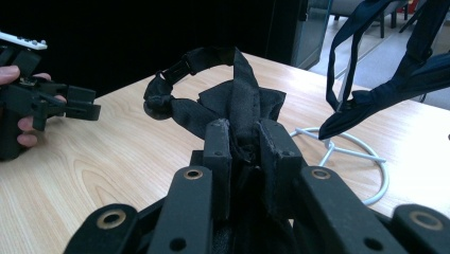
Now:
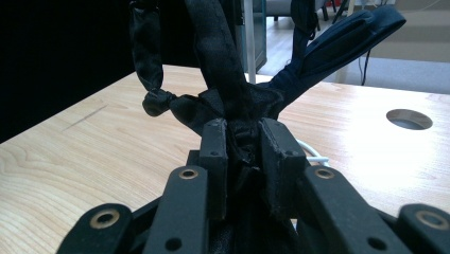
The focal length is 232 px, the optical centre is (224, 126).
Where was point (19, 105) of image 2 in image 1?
[97, 63]
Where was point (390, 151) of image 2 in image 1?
[446, 167]
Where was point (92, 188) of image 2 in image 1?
[185, 142]
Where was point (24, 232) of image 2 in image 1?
[139, 162]
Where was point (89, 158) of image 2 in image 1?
hidden
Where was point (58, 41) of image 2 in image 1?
[137, 12]
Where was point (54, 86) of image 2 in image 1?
[126, 51]
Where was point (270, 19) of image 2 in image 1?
[331, 18]
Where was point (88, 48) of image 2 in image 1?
[159, 21]
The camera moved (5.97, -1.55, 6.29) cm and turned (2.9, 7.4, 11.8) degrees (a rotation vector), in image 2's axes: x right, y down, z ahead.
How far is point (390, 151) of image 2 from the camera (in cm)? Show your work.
In image 1: (446, 167)
Lens distortion: small
Without the rotation = (446, 167) rotated by (-2.9, -7.4, -11.8) degrees = (400, 135)
Disparity in y = 135 - 151 = -16 px
Pixels from centre = 135 - 126 = 9 px
Depth = (focal length * move down - pixels from centre * move ahead) / disparity = (232 * (-1.55) - 9 * 6.29) / (-16) = (-359.6 - 56.61) / (-16) = -416.21 / (-16) = 26.0 cm
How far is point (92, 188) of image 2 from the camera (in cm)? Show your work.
In image 1: (185, 142)
Lens distortion: small
Without the rotation = (185, 142) rotated by (-2.9, -7.4, -11.8) degrees = (159, 166)
Disparity in x = 159 - 92 = 67 px
Pixels from centre = 159 - 224 = -65 px
Depth = (focal length * move right - pixels from centre * move ahead) / disparity = (232 * 5.97 - (-65) * 6.29) / 67 = (1385.04 - (-408.85)) / 67 = 1793.89 / 67 = 26.8 cm
